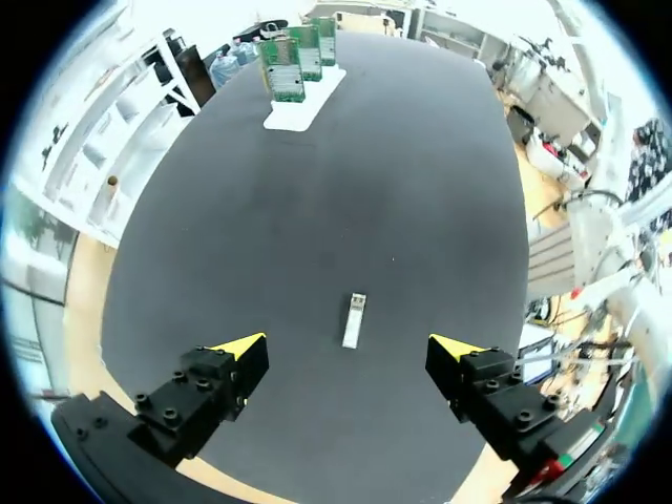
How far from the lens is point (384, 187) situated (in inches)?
10.63

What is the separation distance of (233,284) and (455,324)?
0.848 ft

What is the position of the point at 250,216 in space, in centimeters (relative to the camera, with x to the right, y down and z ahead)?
(-12.1, -5.0, 25.8)

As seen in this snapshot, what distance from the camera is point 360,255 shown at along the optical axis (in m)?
0.243

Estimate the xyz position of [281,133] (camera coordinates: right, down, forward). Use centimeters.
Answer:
(-10.2, -19.5, 30.1)

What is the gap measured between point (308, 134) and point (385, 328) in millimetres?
291

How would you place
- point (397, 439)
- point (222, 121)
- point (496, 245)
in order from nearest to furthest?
point (397, 439) < point (496, 245) < point (222, 121)

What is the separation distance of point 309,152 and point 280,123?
9.2 cm

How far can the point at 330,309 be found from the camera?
8.91 inches

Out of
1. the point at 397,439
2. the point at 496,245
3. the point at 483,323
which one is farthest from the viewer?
the point at 496,245

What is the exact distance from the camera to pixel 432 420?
0.185m

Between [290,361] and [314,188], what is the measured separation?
0.207m

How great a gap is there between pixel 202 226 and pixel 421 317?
0.301 meters

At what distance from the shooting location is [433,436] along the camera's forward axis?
178 mm

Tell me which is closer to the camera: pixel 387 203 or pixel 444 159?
pixel 387 203

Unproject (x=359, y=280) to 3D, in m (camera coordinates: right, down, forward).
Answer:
(0.014, 0.026, 0.235)

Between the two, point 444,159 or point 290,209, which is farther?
point 444,159

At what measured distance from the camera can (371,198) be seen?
265 millimetres

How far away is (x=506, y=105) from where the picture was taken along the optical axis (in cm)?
146.0

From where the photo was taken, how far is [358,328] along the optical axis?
0.710 ft

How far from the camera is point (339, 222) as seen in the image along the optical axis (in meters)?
0.255

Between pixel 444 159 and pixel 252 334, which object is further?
pixel 444 159

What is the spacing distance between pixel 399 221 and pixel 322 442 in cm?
27.4
